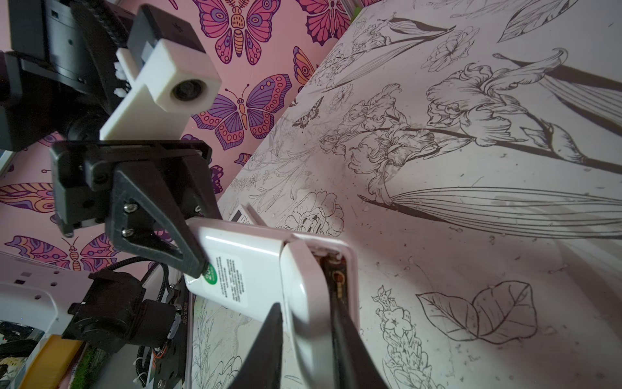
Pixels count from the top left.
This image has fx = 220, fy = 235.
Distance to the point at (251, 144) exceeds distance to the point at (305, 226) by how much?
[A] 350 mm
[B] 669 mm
A
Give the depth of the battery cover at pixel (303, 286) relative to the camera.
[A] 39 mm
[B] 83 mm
B
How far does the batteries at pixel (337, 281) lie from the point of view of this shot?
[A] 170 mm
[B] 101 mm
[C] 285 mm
B
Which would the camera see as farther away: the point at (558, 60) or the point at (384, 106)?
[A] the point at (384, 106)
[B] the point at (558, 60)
A
